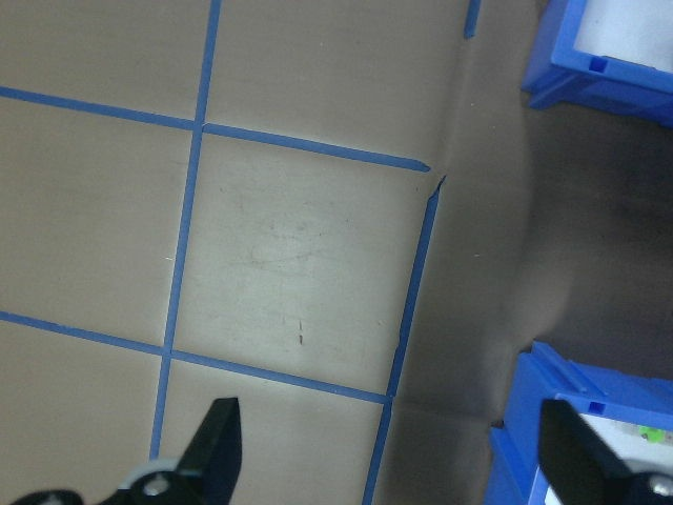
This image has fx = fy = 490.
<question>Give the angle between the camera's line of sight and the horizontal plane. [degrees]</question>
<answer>80</answer>
